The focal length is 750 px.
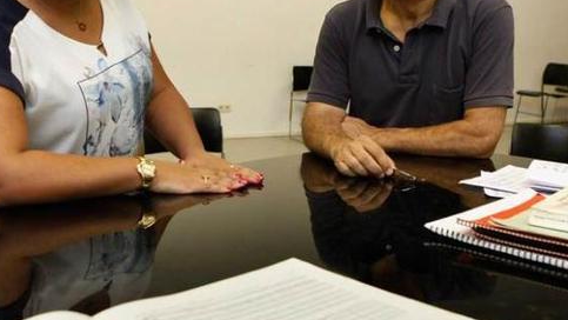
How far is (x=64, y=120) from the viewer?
152cm

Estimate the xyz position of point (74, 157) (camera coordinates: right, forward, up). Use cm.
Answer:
(-38, 134, 0)

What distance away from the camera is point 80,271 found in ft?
3.15

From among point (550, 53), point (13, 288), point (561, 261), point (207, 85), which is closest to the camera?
point (13, 288)

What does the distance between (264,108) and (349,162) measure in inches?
233

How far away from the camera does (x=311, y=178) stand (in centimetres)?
163

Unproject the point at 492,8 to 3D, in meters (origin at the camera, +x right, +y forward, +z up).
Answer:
(0.62, 2.32, 0.46)

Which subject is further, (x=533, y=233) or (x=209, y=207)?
(x=209, y=207)

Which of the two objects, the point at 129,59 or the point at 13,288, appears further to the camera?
the point at 129,59

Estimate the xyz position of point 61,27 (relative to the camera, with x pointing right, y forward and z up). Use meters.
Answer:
(-0.48, 1.55, 0.28)

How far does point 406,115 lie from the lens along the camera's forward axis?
2.37 meters

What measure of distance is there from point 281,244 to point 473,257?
27 cm

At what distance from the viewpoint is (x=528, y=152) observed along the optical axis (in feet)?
8.19

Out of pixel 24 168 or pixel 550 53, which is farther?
pixel 550 53

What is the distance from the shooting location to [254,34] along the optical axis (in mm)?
7375

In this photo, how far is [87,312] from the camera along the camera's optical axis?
0.82m

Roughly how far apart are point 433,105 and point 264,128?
527 centimetres

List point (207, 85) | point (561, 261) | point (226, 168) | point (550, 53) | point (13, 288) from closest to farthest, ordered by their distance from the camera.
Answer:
point (13, 288), point (561, 261), point (226, 168), point (207, 85), point (550, 53)

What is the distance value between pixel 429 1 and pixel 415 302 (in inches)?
64.5

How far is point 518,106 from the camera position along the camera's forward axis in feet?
29.2

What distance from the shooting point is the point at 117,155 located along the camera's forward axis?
65.7 inches

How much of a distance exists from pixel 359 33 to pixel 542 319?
64.3 inches

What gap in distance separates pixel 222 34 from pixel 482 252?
6.32 meters
